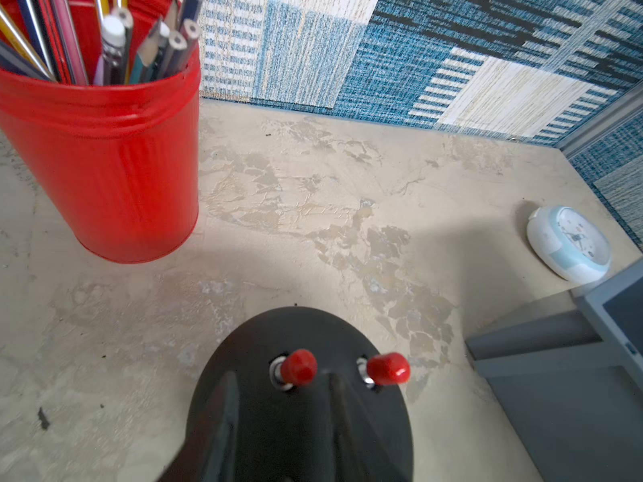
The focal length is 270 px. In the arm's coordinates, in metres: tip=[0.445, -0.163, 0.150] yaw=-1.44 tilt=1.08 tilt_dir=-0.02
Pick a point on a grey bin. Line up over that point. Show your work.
Grey bin: pixel (578, 362)
Going straight down, the gripper lands at: (277, 390)
Error right in the image: about 0.225 m
Error up in the image: about 0.023 m
Image right, in the arm's axes = (cos(yaw), sin(yaw)) = (cos(-1.44), sin(-1.44)) = (0.130, -0.991)
Image up, in the arm's axes = (-sin(yaw), cos(yaw)) = (0.991, 0.130)
Move = error right * image right + error up * image up = 0.225 * (0.130, -0.991) + 0.023 * (0.991, 0.130) = (0.052, -0.220) m
New position = tip + move = (0.445, -0.163) + (0.052, -0.220) = (0.497, -0.383) m
Distance to move = sqrt(0.052^2 + (-0.220)^2) = 0.226 m
Already lined up (within 0.02 m)? 0.226 >= 0.02, so no
